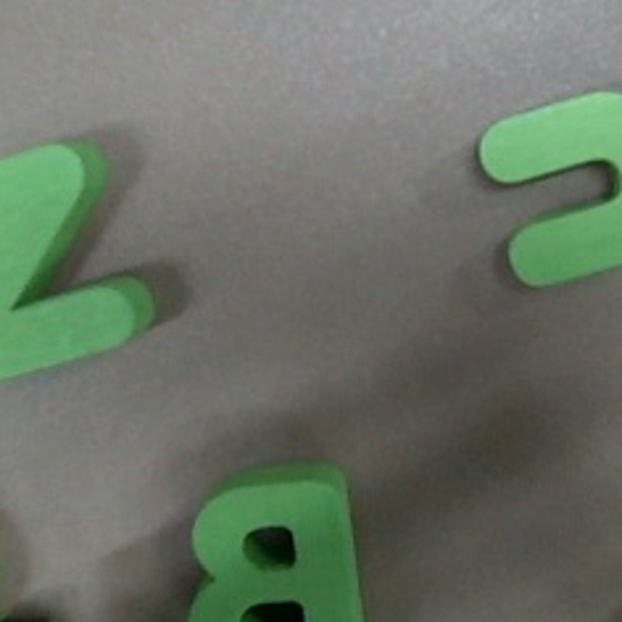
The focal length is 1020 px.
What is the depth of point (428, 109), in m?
0.14
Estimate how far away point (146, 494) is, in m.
0.15
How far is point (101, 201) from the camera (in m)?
0.14
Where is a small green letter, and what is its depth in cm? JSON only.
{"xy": [275, 612], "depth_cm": 15.2}
